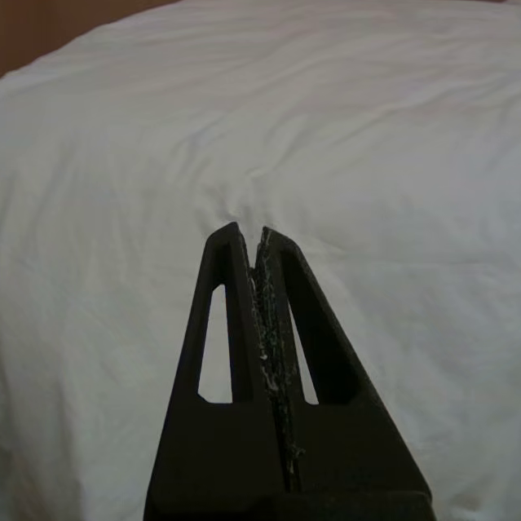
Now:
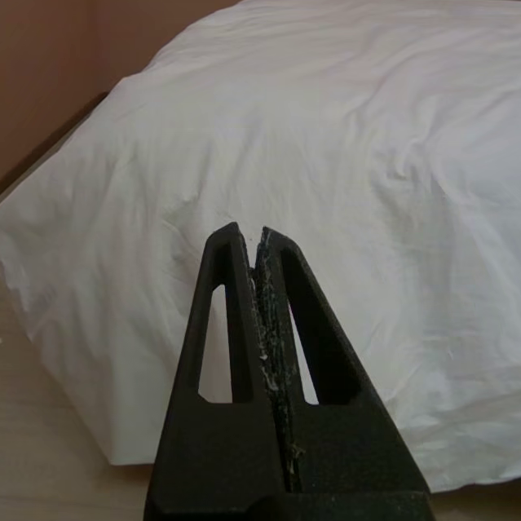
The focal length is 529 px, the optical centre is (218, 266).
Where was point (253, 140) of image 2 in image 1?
[63, 172]
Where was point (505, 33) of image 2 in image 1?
[435, 38]
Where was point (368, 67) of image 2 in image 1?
[247, 79]
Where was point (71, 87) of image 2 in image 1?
hidden
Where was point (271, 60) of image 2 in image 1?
[136, 71]
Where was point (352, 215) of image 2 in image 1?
[169, 265]
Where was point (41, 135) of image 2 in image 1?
out of view
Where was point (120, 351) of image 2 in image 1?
out of view
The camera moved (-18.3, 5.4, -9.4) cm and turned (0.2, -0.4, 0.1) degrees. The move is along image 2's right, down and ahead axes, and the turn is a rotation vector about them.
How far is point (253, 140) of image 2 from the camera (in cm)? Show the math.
In image 1: (63, 172)
Lens distortion: small
Without the rotation = (63, 172) rotated by (-0.2, 0.4, -0.1) degrees = (67, 174)
Shift in x = 67 - 253 = -186 px
Pixels from centre = 67 - 218 = -151 px
Depth = (focal length * move right - pixels from centre * move ahead) / shift = (529 * (-18.3) - (-151) * (-9.4)) / (-186) = (-9680.7 - 1419.4) / (-186) = -11100.1 / (-186) = 59.7 cm
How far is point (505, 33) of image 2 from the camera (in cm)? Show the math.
In image 1: (435, 38)
Lens distortion: small
Without the rotation = (435, 38) rotated by (-0.2, 0.4, -0.1) degrees = (439, 39)
Shift in x = 439 - 505 = -66 px
Pixels from centre = 439 - 218 = 221 px
Depth = (focal length * move right - pixels from centre * move ahead) / shift = (529 * (-18.3) - 221 * (-9.4)) / (-66) = (-9680.7 - (-2077.4)) / (-66) = -7603.3 / (-66) = 115.2 cm
